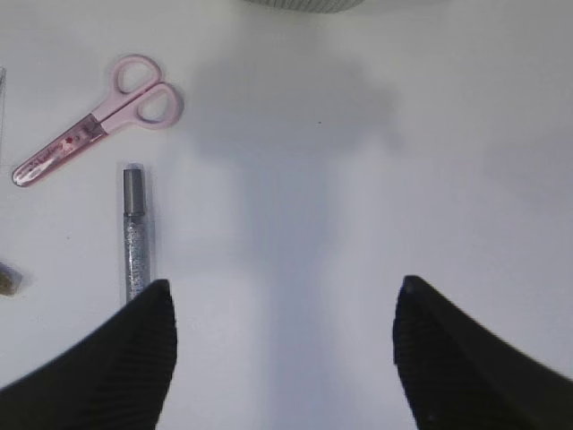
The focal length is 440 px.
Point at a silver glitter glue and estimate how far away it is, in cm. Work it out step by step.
Pixel: (133, 234)
Edges: (124, 233), (150, 232)
Size in the image = √((150 - 124)² + (233 - 232)²) = 26 px
True size ≈ 1.7 cm
Distance = focal length · true size / size in the image = 440 · 1.7 / 26 = 28.8 cm
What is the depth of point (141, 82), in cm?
30.9
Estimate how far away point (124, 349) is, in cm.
8.3
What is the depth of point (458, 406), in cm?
8.4
